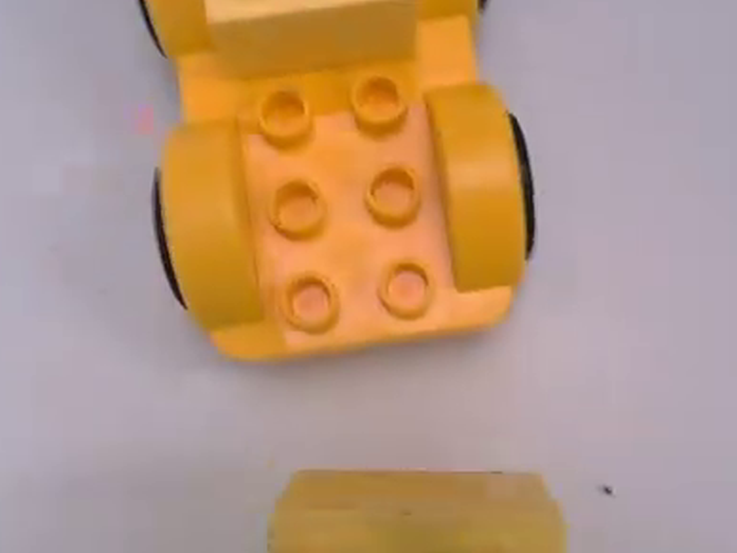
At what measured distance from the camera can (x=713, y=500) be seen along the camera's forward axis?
0.437 ft

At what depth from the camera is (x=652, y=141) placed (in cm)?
14.7

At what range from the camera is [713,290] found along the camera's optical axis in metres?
0.141

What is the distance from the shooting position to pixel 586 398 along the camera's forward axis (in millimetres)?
138

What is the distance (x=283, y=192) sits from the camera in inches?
4.86

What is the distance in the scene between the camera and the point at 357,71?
0.129m

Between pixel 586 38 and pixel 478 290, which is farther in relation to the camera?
pixel 586 38

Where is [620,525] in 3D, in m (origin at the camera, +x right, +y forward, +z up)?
(0.048, 0.133, -0.047)

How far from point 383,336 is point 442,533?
0.162 ft

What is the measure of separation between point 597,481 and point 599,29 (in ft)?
0.295

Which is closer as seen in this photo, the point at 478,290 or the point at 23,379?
the point at 478,290

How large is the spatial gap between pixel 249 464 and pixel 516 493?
6.6cm

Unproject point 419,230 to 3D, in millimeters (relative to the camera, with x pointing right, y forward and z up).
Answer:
(9, 123, 7)

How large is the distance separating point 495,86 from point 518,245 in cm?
4.7

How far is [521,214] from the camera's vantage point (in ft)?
0.379

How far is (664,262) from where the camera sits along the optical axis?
0.142 metres

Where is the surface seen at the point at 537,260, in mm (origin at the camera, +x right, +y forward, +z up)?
(33, 143, 3)

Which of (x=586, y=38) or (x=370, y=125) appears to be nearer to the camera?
(x=370, y=125)

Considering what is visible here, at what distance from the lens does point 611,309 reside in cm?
14.1

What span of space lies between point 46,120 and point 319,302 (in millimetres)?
73

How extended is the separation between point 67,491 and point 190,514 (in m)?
0.024
